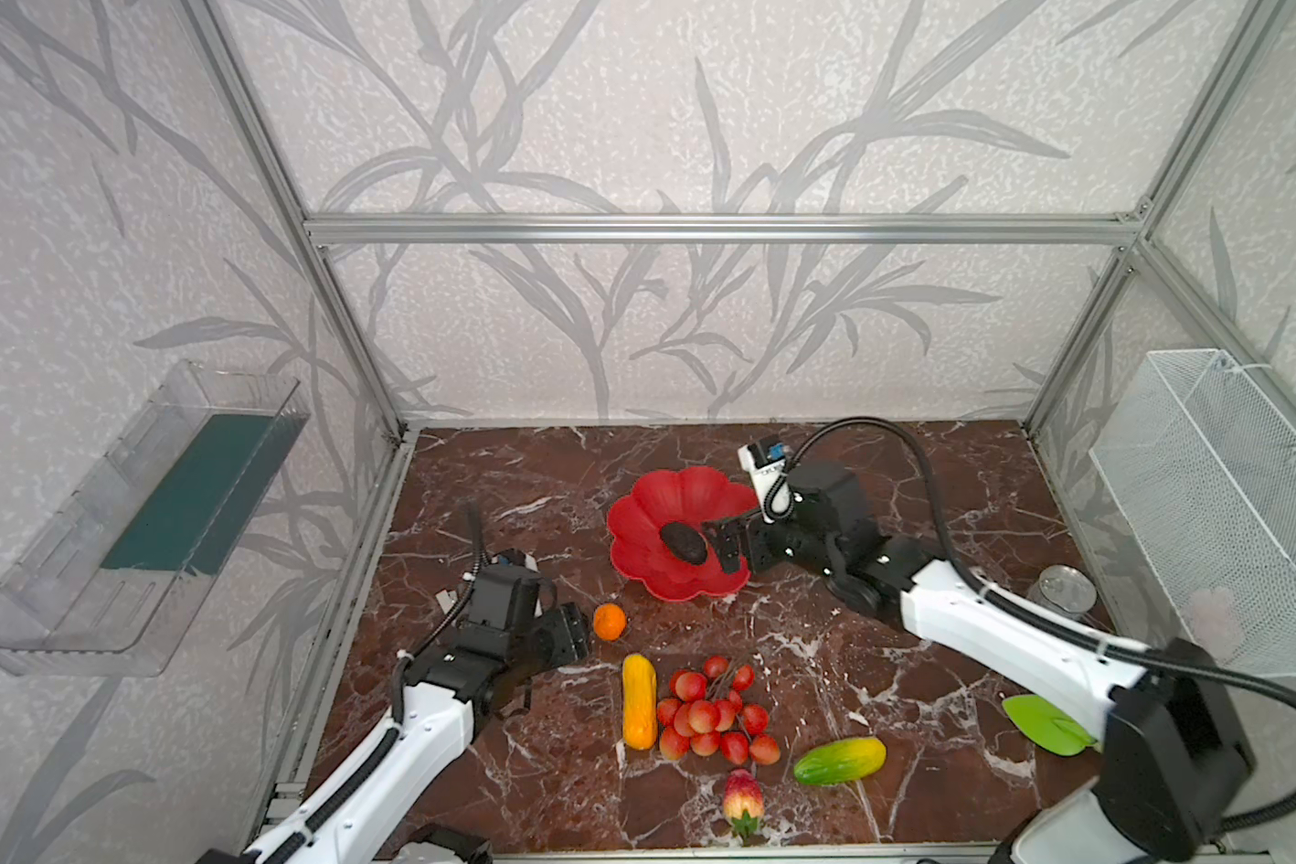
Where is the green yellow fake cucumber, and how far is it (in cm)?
(838, 760), 81.9 cm
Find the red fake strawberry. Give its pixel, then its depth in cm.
(743, 802), 78.3 cm
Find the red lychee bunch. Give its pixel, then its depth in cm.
(706, 714), 81.1 cm
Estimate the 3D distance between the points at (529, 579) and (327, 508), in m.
0.578
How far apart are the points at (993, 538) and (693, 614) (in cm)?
50.6
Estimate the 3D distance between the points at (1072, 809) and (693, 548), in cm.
58.0
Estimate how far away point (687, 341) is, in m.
1.149
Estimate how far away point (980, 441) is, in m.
1.223
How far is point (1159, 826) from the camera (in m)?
0.450
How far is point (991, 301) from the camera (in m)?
1.098
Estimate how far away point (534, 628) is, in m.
0.753
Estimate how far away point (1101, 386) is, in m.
1.104
